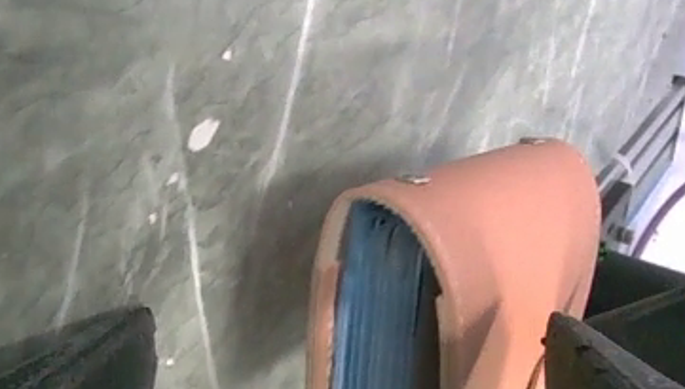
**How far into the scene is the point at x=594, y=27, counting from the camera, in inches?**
14.5 inches

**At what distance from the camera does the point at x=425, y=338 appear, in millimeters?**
173 millimeters

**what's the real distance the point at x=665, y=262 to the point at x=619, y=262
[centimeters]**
33.3 centimeters

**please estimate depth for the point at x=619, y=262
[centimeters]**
42.4 centimeters

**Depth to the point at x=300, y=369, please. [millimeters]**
214 millimeters

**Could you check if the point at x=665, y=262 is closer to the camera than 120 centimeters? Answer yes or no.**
yes

